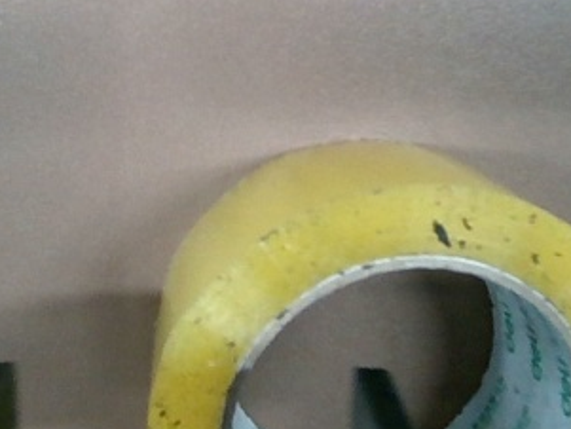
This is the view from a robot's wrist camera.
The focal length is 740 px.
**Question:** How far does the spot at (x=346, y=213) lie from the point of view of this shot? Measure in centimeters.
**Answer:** 13.6

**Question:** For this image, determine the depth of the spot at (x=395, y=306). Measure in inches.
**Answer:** 7.9

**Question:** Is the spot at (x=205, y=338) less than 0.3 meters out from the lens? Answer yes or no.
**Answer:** Yes.

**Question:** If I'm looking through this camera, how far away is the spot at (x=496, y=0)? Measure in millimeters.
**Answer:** 183

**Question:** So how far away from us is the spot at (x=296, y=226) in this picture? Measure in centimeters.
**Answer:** 13.6

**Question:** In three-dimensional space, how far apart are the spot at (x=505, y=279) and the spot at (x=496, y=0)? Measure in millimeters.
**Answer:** 77

